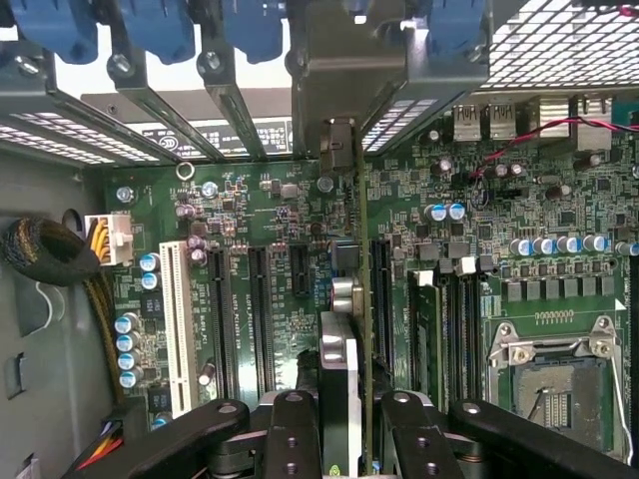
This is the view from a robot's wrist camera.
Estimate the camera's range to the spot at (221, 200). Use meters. 0.198 meters
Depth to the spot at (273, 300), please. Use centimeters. 20.2 centimeters
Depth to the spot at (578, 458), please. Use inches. 3.1 inches
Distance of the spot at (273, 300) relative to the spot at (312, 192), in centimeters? 5.9 centimeters
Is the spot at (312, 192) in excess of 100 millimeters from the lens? yes
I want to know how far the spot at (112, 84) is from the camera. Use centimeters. 9.1 centimeters
